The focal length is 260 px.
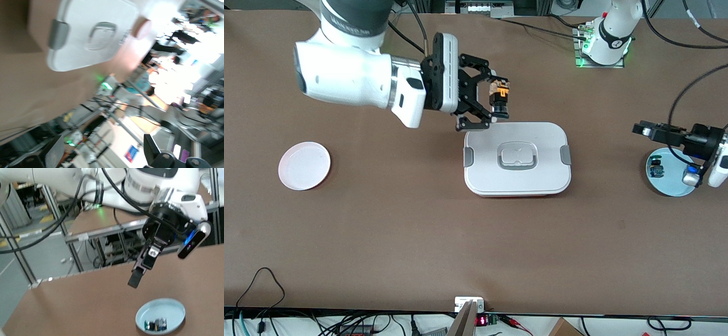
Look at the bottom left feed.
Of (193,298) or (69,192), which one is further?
(193,298)

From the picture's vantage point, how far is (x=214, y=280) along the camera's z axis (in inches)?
41.08

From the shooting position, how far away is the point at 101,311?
1068mm

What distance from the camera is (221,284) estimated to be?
3.302ft

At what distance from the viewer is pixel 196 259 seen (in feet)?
4.040

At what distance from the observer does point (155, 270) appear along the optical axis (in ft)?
4.090

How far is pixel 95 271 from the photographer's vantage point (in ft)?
4.686

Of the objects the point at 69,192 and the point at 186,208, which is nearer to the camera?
the point at 186,208

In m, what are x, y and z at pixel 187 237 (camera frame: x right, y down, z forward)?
(0.143, -0.028, 0.479)

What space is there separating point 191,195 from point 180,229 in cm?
6.7

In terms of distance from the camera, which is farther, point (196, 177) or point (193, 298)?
point (193, 298)

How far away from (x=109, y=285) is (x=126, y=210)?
0.716m

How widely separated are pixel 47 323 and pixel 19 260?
45.3 centimetres

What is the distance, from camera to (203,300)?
0.949 metres

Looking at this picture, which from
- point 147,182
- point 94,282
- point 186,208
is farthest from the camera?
point 94,282

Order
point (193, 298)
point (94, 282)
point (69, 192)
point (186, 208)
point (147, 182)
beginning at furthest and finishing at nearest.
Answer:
point (94, 282) → point (193, 298) → point (69, 192) → point (147, 182) → point (186, 208)

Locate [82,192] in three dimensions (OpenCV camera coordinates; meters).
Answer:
(-0.063, -0.129, 0.587)

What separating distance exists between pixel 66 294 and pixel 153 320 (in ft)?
1.736

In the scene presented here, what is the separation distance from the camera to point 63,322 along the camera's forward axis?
3.527ft

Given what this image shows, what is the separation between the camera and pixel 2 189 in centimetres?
59.1

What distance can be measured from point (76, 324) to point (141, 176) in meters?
0.709

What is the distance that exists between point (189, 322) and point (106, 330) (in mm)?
312

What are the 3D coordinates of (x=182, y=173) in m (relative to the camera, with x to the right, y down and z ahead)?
(0.145, -0.159, 0.530)
